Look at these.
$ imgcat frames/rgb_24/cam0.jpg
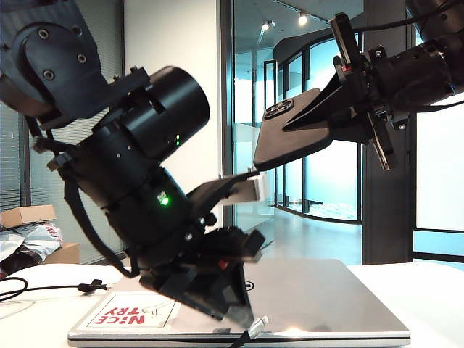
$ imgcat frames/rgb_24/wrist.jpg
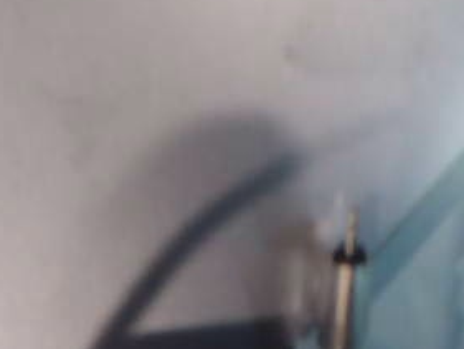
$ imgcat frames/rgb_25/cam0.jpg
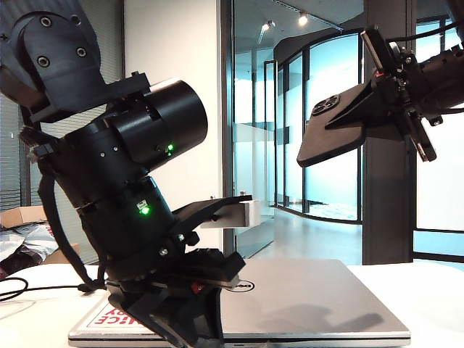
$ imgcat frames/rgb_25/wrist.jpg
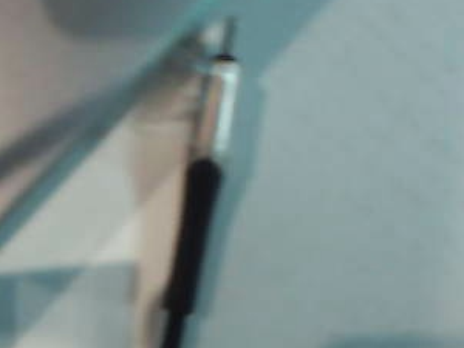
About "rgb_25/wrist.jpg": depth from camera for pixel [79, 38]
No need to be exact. about 10 centimeters
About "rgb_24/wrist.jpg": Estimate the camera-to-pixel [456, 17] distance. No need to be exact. about 13 centimeters
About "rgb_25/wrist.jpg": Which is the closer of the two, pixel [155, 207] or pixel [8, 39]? pixel [8, 39]
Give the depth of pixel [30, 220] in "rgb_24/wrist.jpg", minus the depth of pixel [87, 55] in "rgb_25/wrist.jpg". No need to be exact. 2 centimeters
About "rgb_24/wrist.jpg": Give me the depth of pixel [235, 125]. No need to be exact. about 12 centimeters
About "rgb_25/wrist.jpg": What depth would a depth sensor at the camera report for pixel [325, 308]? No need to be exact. about 13 centimeters
